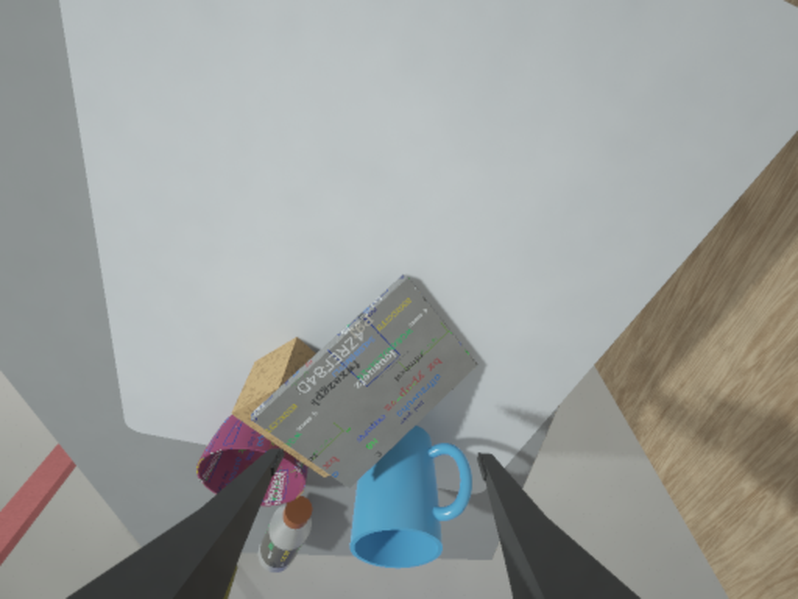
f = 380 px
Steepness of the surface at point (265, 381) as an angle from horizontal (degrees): 90
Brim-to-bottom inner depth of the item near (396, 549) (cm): 9.2
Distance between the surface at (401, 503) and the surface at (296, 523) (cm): 17.6
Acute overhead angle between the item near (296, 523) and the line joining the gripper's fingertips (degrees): 68
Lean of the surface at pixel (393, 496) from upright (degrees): 1
